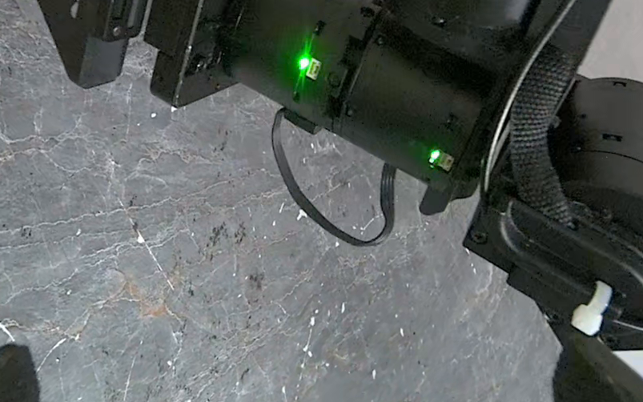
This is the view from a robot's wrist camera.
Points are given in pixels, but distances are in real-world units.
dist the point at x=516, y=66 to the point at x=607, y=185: 41mm
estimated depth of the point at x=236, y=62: 214mm
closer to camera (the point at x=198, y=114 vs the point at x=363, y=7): The point at x=363, y=7
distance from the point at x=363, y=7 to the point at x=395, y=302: 352mm
